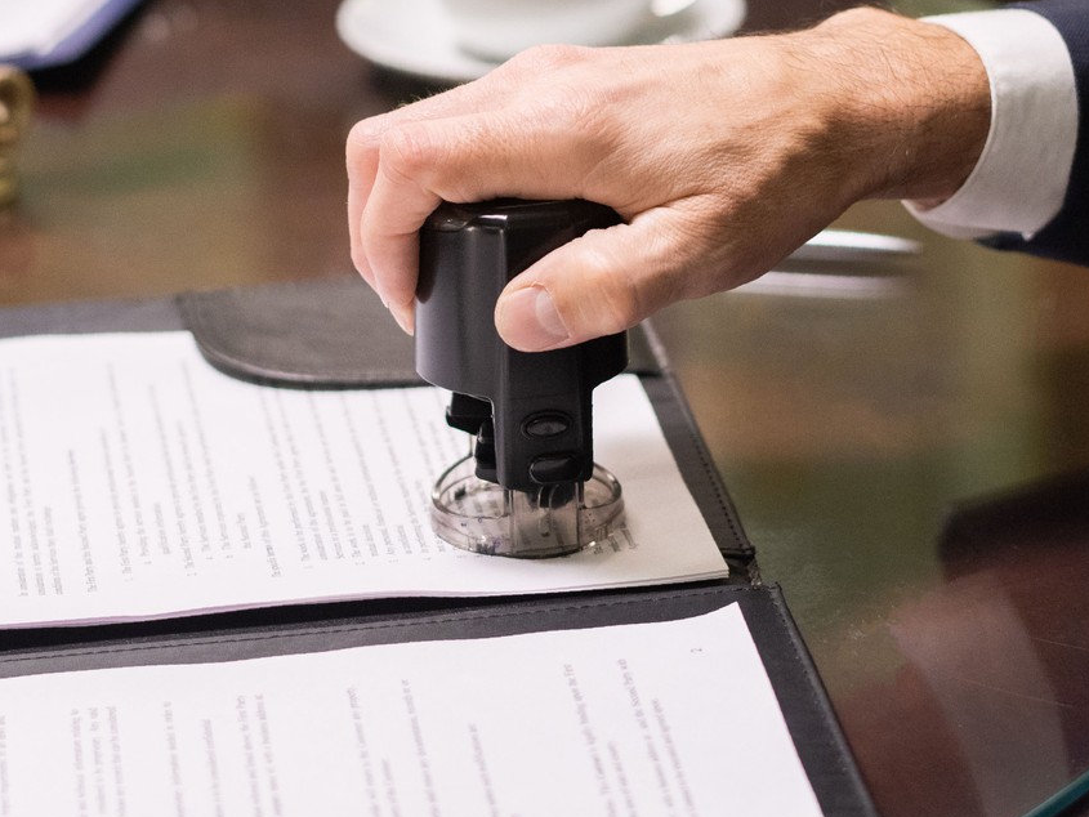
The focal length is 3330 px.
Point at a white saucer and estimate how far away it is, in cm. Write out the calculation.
Location: (440, 57)
Endpoints: (340, 32), (741, 12)
Apparent size = √((741 - 340)² + (32 - 12)²) = 401 px
Physical size ≈ 15.0 cm
Distance = focal length × physical size / apparent size = 3330 × 15.0 / 401 = 124.6 cm
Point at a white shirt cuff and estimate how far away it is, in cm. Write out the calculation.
Location: (1013, 129)
Endpoints: (1002, 230), (1031, 10)
Apparent size = √((1031 - 1002)² + (230 - 10)²) = 222 px
Physical size ≈ 6.7 cm
Distance = focal length × physical size / apparent size = 3330 × 6.7 / 222 = 100.5 cm
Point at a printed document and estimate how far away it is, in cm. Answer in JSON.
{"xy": [63, 498], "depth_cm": 92.6}
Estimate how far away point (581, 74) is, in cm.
92.8
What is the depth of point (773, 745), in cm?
82.5
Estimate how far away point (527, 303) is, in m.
0.876
